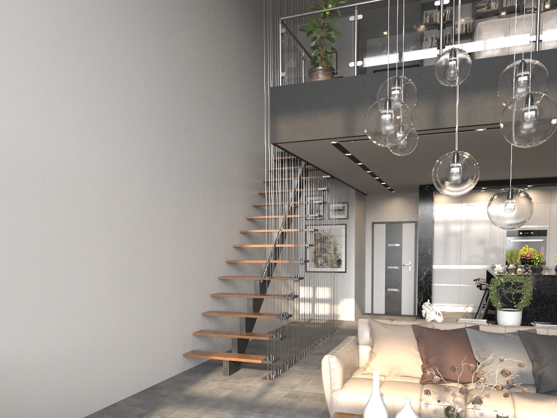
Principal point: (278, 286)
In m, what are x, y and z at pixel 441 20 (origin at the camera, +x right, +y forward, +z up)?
(1.57, 4.58, 2.56)

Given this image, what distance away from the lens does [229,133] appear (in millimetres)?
6879

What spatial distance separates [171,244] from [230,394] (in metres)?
1.89

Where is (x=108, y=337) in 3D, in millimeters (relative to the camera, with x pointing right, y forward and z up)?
(-1635, 4579, -492)

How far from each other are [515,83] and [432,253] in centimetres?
681

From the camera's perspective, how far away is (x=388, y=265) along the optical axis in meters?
10.6

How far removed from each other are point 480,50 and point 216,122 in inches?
134

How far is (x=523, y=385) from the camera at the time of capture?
12.4 ft

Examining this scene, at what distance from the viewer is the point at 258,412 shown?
439 centimetres

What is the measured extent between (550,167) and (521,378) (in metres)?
4.57

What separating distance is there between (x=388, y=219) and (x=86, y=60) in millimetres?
7527

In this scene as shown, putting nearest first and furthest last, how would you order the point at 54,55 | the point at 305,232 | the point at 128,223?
the point at 54,55, the point at 128,223, the point at 305,232

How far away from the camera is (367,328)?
4537mm

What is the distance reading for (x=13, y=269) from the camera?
3.59 m

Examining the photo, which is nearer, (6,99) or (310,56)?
(6,99)

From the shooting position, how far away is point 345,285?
9747 mm

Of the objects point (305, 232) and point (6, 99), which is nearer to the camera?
point (6, 99)

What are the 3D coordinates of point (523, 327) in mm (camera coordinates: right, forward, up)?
(2119, 4126, -358)

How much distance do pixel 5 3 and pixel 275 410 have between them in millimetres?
3888

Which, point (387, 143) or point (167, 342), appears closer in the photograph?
point (387, 143)

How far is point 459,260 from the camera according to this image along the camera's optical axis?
29.7 ft

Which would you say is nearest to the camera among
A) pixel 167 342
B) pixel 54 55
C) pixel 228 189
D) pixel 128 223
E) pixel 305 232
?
pixel 54 55

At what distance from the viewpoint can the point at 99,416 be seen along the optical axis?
4.31 m
